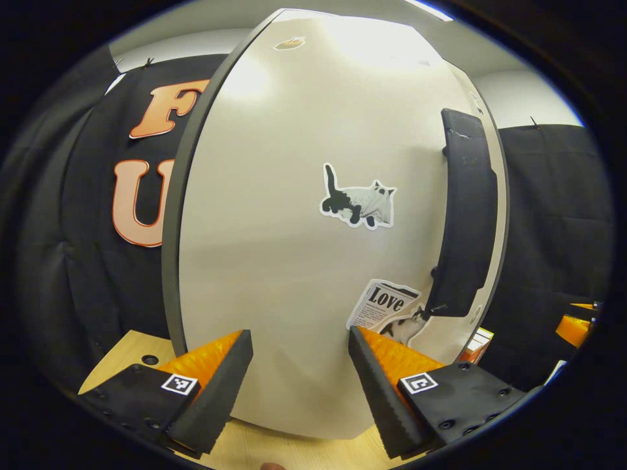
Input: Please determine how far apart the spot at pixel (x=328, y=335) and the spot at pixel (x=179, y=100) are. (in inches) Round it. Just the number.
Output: 36
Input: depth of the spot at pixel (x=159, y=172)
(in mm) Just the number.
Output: 509
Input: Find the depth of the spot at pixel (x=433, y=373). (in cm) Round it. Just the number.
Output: 6
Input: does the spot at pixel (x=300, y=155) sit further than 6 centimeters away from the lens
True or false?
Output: true
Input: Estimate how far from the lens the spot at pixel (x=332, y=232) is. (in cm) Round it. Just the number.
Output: 14
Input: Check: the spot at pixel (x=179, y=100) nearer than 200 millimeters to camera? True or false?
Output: false
